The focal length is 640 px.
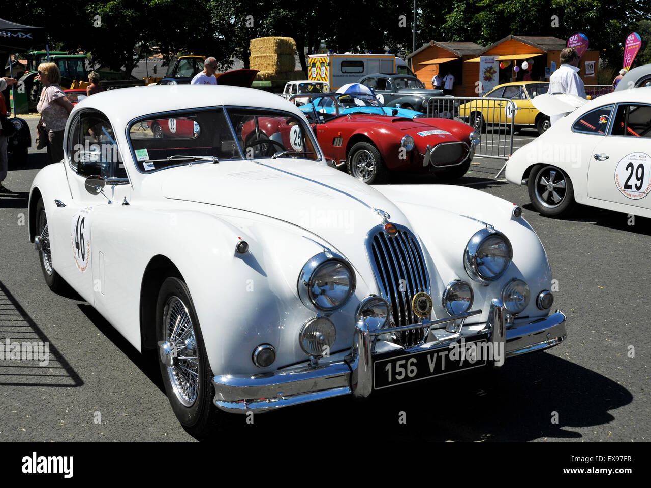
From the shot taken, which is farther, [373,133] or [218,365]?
[373,133]

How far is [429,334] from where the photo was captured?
10.3 feet

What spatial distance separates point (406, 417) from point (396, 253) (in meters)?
0.89

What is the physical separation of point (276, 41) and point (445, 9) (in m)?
12.7

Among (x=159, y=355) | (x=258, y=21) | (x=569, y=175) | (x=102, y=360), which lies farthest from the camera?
(x=258, y=21)

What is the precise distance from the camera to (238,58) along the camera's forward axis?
42.6m

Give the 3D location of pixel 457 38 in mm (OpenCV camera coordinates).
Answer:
(7570, -11762, 36704)

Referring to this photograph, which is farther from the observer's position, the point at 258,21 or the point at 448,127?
the point at 258,21

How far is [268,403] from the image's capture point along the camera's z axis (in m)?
2.68

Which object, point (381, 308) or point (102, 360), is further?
point (102, 360)

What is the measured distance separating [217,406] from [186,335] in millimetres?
467

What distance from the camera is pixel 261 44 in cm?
3316

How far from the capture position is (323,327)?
112 inches

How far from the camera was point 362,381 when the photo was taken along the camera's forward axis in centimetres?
280

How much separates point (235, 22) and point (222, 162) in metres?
36.2

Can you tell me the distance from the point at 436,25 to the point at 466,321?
40.9m

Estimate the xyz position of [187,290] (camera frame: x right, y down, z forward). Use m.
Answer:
(-0.64, 0.22, 2.98)

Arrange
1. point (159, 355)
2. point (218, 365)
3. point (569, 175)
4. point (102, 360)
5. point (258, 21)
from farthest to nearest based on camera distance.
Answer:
point (258, 21), point (569, 175), point (102, 360), point (159, 355), point (218, 365)

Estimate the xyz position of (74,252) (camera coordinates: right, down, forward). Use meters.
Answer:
(-1.72, 0.06, 4.41)

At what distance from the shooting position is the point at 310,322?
280cm

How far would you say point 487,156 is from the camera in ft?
43.9

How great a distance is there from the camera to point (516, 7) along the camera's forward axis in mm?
32731

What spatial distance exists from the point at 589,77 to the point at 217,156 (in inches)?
1113
